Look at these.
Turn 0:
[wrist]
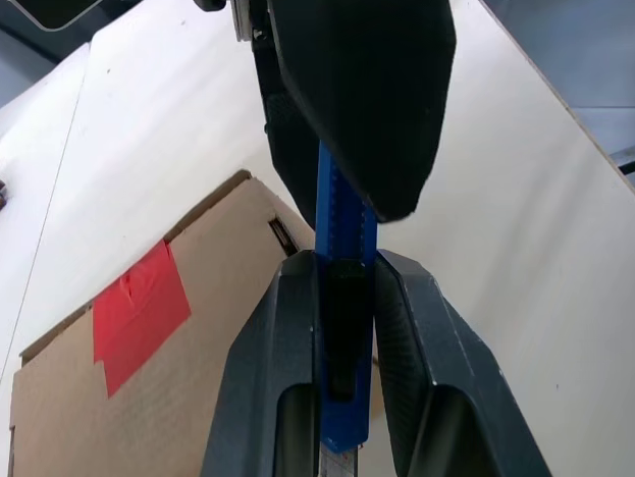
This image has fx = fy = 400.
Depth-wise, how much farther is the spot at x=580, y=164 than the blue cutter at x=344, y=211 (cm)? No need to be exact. Approx. 11 cm.
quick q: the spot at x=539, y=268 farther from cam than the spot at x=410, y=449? Yes.
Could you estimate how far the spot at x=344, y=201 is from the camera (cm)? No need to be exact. Approx. 9 cm.
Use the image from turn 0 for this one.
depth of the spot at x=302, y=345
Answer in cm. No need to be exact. Approx. 6 cm.
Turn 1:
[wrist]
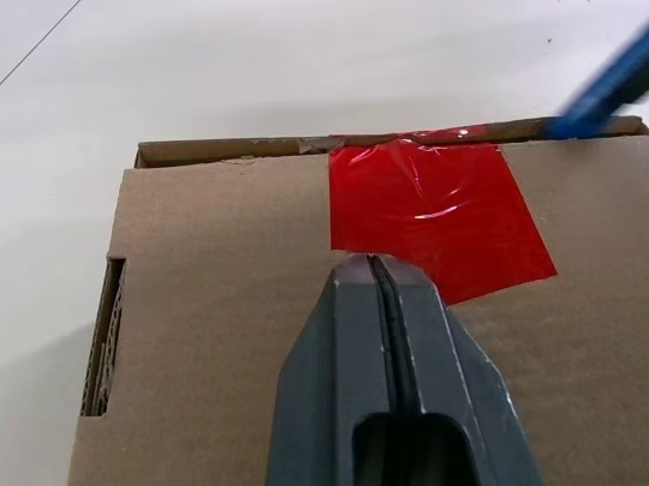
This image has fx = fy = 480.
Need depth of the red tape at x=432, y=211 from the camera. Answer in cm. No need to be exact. Approx. 12 cm.
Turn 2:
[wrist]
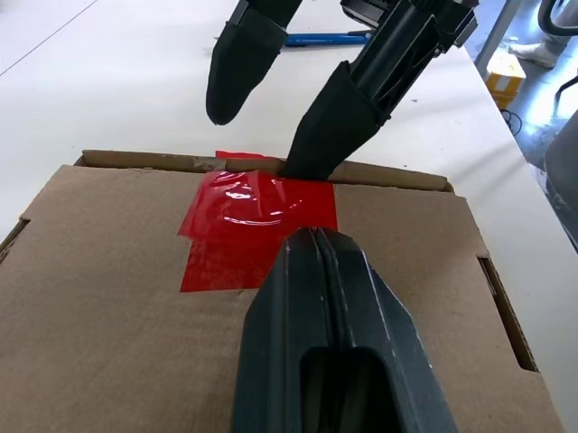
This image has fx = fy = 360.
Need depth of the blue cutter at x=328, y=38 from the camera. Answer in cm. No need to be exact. Approx. 34 cm.
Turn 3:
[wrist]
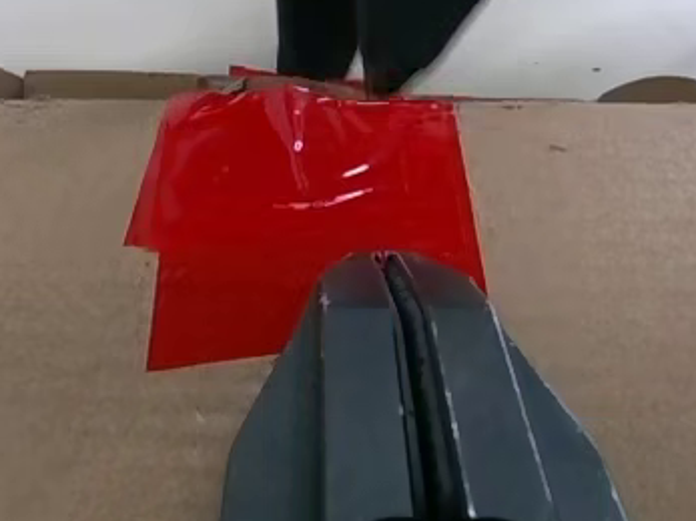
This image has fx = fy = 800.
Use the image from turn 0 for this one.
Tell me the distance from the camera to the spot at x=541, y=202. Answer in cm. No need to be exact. Approx. 20 cm.
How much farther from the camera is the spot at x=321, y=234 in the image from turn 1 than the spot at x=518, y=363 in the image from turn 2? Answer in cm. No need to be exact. 3 cm.
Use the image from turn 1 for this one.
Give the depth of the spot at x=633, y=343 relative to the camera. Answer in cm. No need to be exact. Approx. 10 cm.
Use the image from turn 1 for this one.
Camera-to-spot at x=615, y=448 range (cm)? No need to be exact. Approx. 9 cm.
